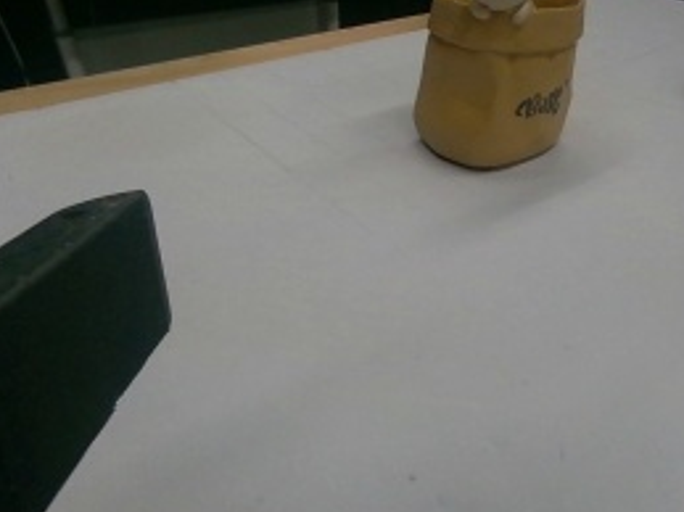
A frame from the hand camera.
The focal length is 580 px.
Q1. What's the camera depth reading for the surface at (677, 27) (cm)? Use a full sentence.
A1. The distance from the camera to the surface at (677, 27) is 49.2 cm.

Q2. What depth would a depth sensor at the camera report for the surface at (172, 128) (cm)? Use a full sentence.
A2. The surface at (172, 128) is at a depth of 33.9 cm.

Q3. which one is more distant the surface at (175, 230) or the surface at (1, 125)
Use a full sentence.
A3. Depth comparison of the surface at (175, 230) and the surface at (1, 125): the farther is the surface at (1, 125).

Q4. Depth check: is the surface at (265, 252) in front of the surface at (590, 159) from the camera's point of view? Reply YES or NO.
A4. YES

Q5. How far is the surface at (371, 460) from where the picture was taken (cm)? Use a full sentence.
A5. From the viewpoint of this photo, the surface at (371, 460) is 15.9 cm away.

